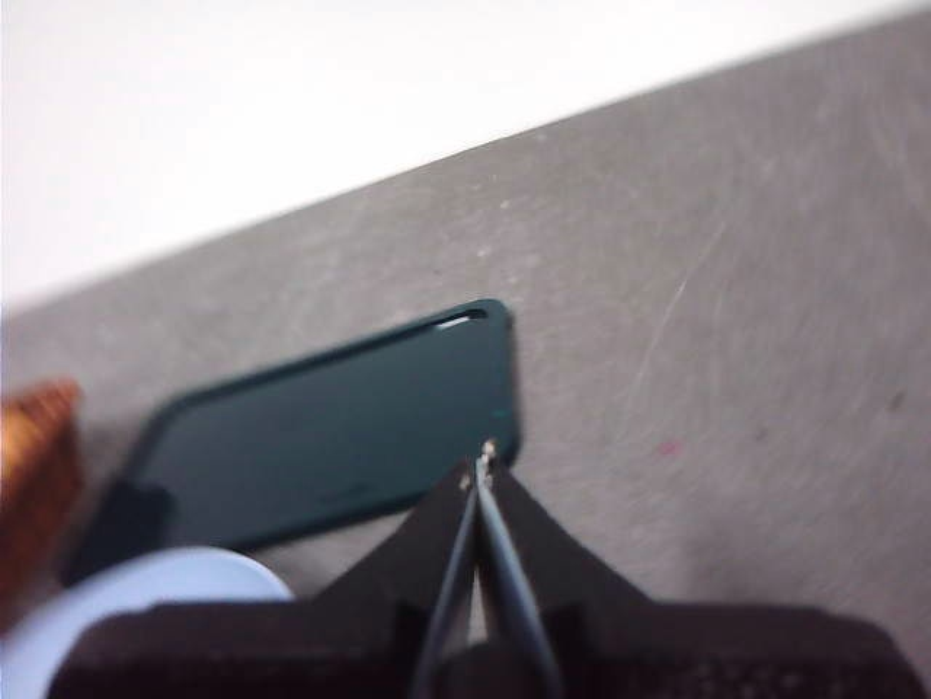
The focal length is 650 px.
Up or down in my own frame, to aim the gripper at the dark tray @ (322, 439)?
down
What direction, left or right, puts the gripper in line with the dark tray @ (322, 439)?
left
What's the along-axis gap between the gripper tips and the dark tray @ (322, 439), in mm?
223
